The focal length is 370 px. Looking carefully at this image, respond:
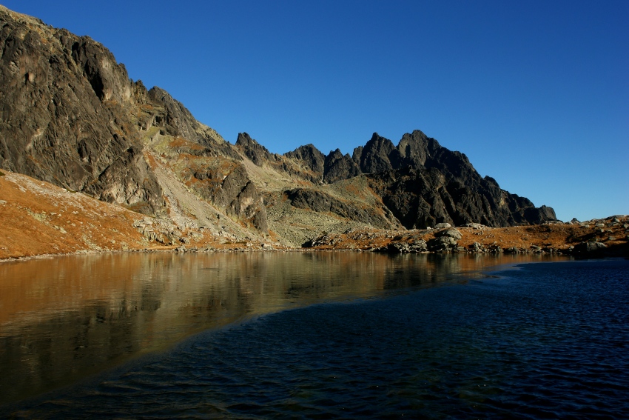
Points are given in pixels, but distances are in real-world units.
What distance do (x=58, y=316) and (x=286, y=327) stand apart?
569 inches

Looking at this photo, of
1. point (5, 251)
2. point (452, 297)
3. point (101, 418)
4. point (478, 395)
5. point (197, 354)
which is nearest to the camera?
point (101, 418)

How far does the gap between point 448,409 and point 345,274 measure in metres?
42.0

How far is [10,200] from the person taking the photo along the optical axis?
250ft

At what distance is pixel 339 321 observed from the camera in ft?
82.4

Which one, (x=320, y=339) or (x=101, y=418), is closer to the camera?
(x=101, y=418)

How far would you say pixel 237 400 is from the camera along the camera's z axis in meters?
13.1

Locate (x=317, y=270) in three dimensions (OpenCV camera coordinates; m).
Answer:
(0.54, 9.69, 60.53)

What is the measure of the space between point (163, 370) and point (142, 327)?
752 centimetres

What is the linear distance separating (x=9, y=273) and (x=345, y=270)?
4390 cm

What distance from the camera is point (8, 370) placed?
49.3 ft

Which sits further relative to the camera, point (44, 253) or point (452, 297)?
point (44, 253)

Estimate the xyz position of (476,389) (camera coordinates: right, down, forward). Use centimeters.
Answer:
(617, 680, 1423)

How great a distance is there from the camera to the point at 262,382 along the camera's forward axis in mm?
14734

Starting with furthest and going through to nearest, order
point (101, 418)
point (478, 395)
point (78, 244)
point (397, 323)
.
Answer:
point (78, 244) → point (397, 323) → point (478, 395) → point (101, 418)

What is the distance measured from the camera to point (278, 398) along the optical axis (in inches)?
522

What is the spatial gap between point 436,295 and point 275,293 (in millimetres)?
15646

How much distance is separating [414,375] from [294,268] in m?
47.7

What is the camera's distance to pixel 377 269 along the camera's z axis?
61656 millimetres

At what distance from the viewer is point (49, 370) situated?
1520 cm

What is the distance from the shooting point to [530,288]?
3988 centimetres

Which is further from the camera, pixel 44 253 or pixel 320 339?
pixel 44 253

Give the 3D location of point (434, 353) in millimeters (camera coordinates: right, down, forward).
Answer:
(5858, 7036, 18359)
